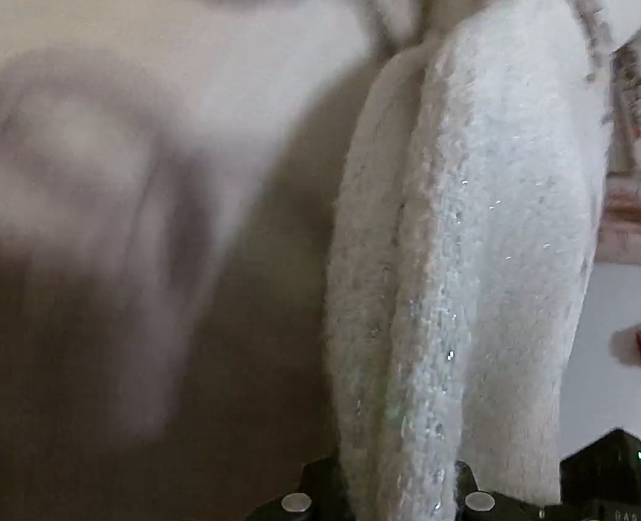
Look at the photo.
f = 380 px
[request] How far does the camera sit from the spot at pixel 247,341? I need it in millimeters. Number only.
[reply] 139
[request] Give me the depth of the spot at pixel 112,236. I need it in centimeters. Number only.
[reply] 10.8
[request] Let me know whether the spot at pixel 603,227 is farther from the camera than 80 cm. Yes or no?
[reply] yes
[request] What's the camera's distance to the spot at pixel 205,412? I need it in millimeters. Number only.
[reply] 125
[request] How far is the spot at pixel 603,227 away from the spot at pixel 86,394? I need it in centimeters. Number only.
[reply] 190.3
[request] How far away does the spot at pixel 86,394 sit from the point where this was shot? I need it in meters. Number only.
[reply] 0.099
